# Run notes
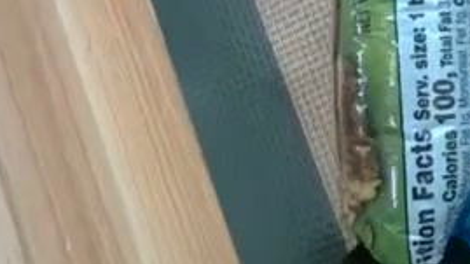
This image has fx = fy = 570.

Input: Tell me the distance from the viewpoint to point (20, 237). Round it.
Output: 16 centimeters
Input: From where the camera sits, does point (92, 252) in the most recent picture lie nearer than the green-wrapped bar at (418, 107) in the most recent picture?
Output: no
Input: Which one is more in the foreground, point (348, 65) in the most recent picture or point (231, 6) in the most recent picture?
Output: point (348, 65) in the most recent picture
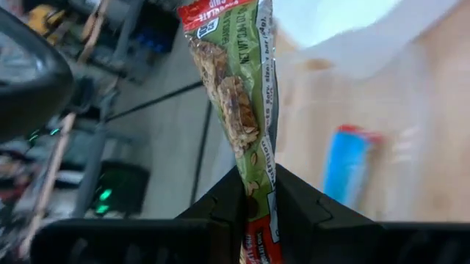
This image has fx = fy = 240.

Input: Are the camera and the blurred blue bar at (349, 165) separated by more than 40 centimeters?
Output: no
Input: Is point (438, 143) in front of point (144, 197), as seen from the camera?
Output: yes
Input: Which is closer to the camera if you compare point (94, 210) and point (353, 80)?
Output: point (353, 80)
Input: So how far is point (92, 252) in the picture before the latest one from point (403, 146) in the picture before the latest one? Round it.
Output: 9 centimeters
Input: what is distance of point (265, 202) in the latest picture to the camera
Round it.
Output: 8 centimeters
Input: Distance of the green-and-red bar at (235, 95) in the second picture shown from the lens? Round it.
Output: 8 centimeters
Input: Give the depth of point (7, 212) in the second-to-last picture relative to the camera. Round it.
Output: 16 centimeters
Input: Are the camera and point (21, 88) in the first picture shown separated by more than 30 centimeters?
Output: no
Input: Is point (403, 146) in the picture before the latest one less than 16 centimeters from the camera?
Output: yes
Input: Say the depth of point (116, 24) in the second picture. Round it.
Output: 303 centimeters
